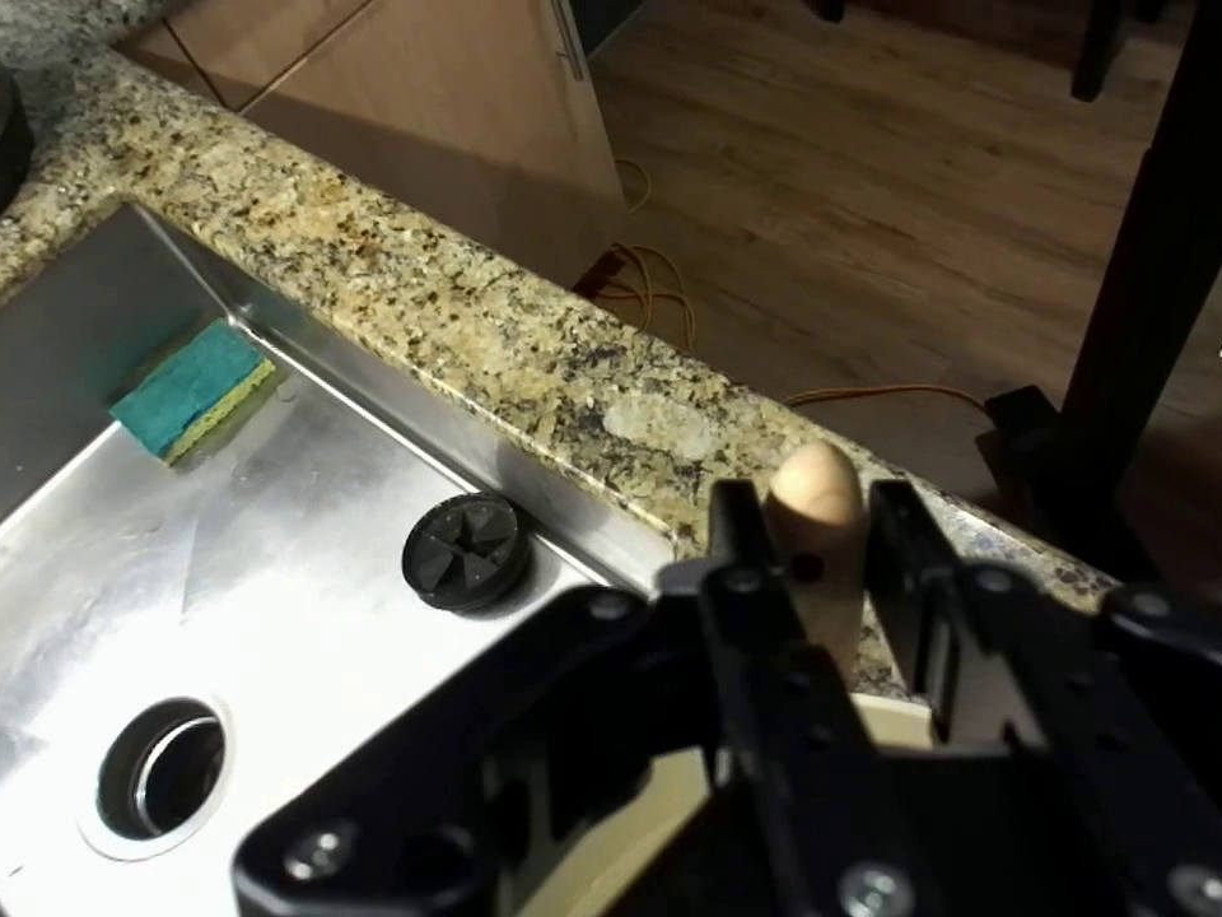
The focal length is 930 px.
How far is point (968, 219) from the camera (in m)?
1.588
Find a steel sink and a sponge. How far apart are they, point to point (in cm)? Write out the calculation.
Steel sink: at (316, 547), depth ≈ 67.6 cm
Sponge: at (195, 390), depth ≈ 73.6 cm
Offset in the image plane ≈ 16.6 cm
Depth offset = 73.6 − 67.6 = 6.0 cm
Distance = √(offset in the image plane² + depth offset²) = √(16.6² + 6.0²) = 17.7 cm
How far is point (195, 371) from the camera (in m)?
0.746
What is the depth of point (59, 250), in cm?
65.5
